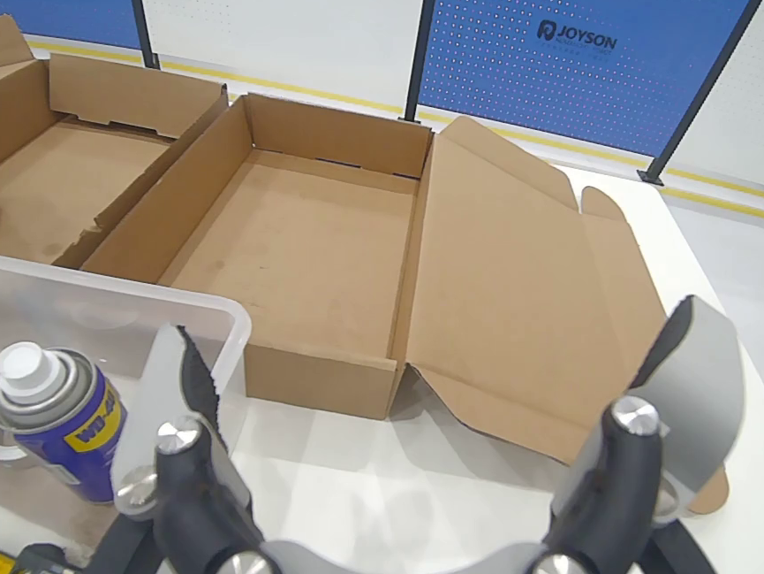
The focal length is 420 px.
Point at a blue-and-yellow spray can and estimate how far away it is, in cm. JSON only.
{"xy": [64, 414], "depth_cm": 17.2}
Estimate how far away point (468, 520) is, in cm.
26.3
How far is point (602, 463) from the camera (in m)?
0.075
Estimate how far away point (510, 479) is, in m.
0.284
